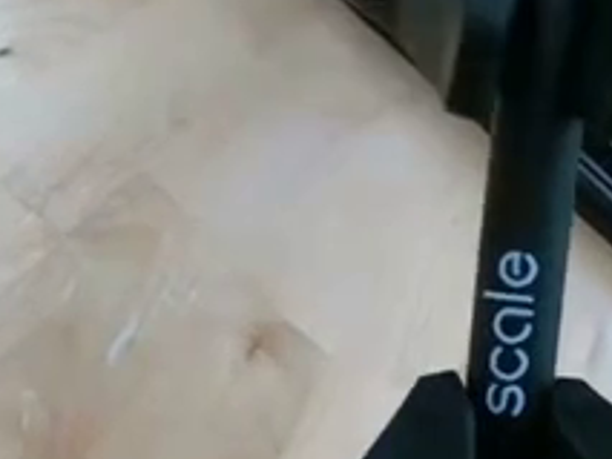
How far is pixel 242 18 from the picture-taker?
1.381 feet

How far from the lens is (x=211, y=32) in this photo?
0.403m

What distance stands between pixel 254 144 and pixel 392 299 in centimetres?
8.2

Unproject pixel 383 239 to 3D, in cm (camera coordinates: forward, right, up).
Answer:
(38.5, 3.3, -0.4)

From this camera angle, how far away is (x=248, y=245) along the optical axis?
340 mm

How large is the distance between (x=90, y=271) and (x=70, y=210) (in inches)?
0.89

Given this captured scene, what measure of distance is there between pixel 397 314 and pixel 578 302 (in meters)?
0.125

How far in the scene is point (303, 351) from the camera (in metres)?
0.324

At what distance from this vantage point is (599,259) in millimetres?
477

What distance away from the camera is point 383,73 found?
1.519ft

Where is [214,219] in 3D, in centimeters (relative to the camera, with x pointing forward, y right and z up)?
(33.8, -3.1, 0.3)

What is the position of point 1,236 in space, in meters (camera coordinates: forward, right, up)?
(0.285, -0.088, -0.002)

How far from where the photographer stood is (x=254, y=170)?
0.366m

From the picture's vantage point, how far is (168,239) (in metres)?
0.321

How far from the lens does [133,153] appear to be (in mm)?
335

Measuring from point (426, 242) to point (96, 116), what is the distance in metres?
0.147

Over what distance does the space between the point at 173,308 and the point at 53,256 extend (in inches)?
1.57
